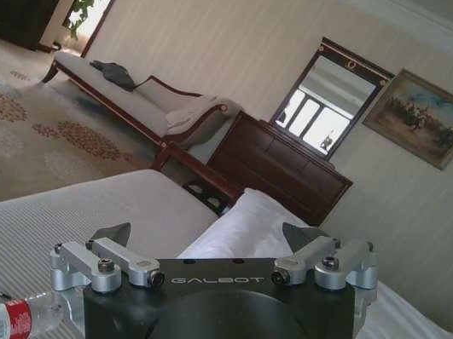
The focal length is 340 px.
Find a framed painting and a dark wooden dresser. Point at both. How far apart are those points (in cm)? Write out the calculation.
Framed painting: pixel (415, 113), depth ≈ 309.5 cm
Dark wooden dresser: pixel (257, 157), depth ≈ 311.5 cm
Offset in the image plane ≈ 152.6 cm
Depth offset = 311.5 − 309.5 = 2.0 cm
Total distance = √(offset in the image plane² + depth offset²) = √(152.6² + 2.0²) = 152.6 cm
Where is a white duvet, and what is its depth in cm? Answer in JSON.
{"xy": [247, 232], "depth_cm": 109.0}
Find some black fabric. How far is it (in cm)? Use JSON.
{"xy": [114, 73], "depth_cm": 349.9}
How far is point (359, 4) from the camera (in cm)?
321.2
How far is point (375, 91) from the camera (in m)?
3.168
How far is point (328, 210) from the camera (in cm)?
294.6
